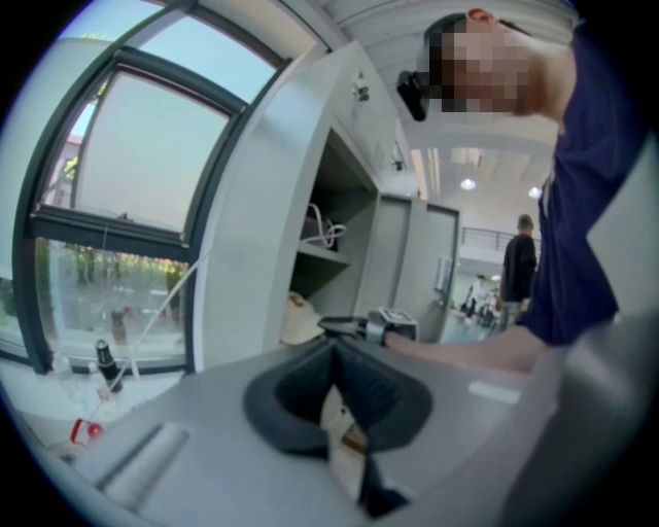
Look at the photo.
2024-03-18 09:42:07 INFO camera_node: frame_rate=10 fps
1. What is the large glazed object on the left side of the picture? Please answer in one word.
Window
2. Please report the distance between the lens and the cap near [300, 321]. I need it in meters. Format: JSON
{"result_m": 0.329}
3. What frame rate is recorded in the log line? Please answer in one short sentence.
The recorded frame rate is 10 fps.
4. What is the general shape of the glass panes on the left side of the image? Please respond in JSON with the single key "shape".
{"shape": "rectangular"}
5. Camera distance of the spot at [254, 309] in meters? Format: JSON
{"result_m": 0.208}
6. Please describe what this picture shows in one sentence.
A fisheye view shows a person in a dark blue top reaching over a pale surface beside an open cabinet and a window, with another person standing in the background.
